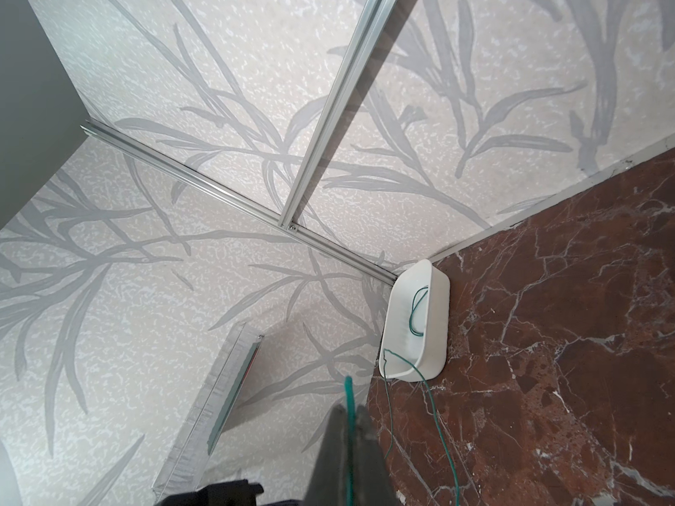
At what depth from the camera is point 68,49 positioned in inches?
23.27

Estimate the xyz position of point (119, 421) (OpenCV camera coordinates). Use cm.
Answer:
(-47.5, 34.4, 63.3)

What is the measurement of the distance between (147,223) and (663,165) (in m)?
0.996

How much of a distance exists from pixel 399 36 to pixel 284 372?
732 mm

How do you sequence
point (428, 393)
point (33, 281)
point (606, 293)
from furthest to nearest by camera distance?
point (33, 281) > point (428, 393) > point (606, 293)

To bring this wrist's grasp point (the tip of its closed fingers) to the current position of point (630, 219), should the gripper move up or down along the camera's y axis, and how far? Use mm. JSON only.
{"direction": "up", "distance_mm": 90}

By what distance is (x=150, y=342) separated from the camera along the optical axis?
2.277 ft

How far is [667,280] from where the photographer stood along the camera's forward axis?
0.288m

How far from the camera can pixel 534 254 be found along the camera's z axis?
17.90 inches

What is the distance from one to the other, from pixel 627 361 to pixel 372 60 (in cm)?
47.0

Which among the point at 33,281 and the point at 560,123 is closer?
the point at 560,123

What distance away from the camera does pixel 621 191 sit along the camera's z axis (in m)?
0.368

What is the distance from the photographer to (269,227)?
880 mm

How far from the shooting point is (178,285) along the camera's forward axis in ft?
2.460

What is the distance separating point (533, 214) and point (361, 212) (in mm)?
373

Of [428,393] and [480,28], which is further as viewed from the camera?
[428,393]

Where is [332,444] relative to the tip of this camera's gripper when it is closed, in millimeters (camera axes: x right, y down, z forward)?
(-3, -5, -20)

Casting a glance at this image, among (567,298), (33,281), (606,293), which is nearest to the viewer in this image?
(606,293)

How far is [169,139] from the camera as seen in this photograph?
738 millimetres

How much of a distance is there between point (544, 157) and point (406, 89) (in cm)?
24.4

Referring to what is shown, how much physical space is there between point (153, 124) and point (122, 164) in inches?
6.65

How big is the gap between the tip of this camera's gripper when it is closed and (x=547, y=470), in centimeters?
37.7

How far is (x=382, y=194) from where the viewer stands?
0.650 meters

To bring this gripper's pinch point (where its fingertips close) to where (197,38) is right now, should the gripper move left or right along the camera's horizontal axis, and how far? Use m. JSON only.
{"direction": "left", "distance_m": 0.234}

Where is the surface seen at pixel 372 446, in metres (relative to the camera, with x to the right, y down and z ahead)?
(0.009, 0.047, 0.073)

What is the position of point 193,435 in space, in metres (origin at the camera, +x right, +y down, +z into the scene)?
(-0.317, 0.377, 0.637)

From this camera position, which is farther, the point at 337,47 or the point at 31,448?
the point at 31,448
